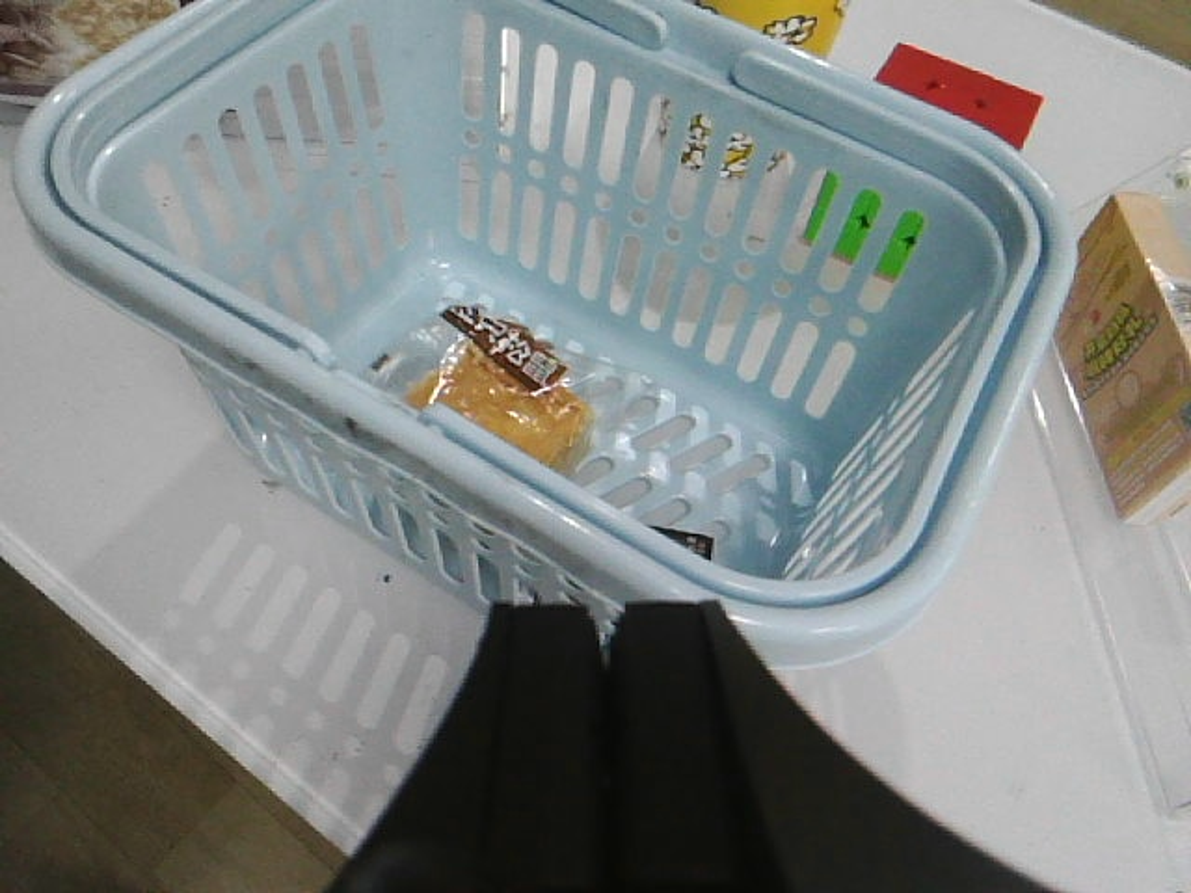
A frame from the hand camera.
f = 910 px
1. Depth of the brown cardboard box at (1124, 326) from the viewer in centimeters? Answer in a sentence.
Along the camera's viewing axis, the brown cardboard box at (1124, 326) is 46.8 cm out.
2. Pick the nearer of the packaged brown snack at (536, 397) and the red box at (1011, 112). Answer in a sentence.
Checking the packaged brown snack at (536, 397) against the red box at (1011, 112), the one with less depth is the packaged brown snack.
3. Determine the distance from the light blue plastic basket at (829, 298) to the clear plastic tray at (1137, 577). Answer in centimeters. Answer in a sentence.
The clear plastic tray at (1137, 577) lies at a distance from the light blue plastic basket at (829, 298) of about 21.8 cm.
